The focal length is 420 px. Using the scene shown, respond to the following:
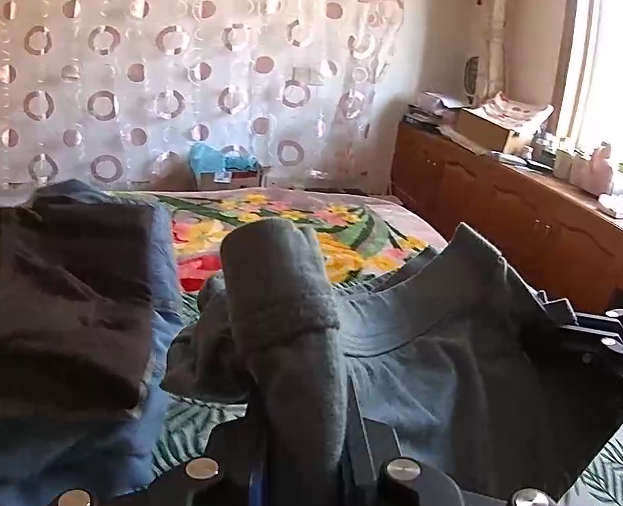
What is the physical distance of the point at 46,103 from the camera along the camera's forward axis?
1741 mm

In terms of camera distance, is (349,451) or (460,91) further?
(460,91)

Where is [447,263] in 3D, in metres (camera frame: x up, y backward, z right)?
(-0.004, -0.199, 0.066)

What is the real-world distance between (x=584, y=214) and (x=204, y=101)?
72.64 inches

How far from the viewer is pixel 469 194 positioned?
1980mm

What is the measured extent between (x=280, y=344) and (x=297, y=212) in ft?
4.578

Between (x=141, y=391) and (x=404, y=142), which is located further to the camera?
(x=404, y=142)

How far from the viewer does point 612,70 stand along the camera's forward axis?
1613mm

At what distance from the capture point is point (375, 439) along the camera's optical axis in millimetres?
89

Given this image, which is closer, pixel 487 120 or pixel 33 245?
pixel 33 245

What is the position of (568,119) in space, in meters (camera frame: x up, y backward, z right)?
(0.730, -1.856, 1.348)

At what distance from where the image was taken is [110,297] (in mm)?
290

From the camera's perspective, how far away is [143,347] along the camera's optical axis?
0.709ft

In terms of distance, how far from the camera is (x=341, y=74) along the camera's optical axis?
2.207 meters

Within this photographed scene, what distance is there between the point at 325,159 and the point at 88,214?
7.084 ft

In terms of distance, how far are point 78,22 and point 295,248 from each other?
2.188 m

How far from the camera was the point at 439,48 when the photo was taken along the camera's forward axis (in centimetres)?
229.0
